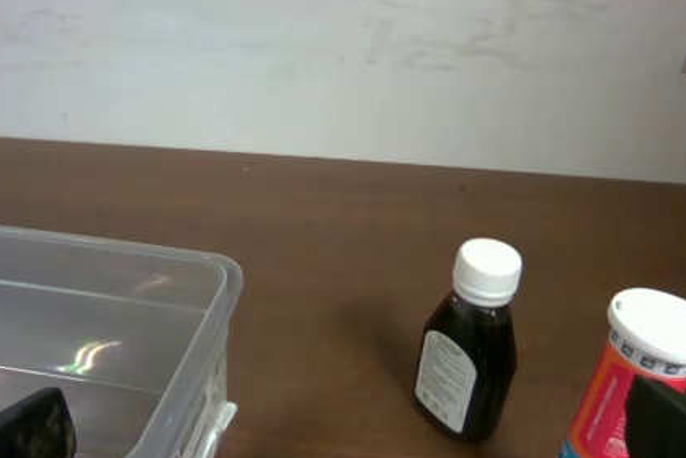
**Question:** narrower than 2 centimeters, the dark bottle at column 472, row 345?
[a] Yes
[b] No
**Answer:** [b]

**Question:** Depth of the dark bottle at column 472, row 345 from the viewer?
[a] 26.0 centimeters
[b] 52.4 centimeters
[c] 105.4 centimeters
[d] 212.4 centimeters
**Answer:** [a]

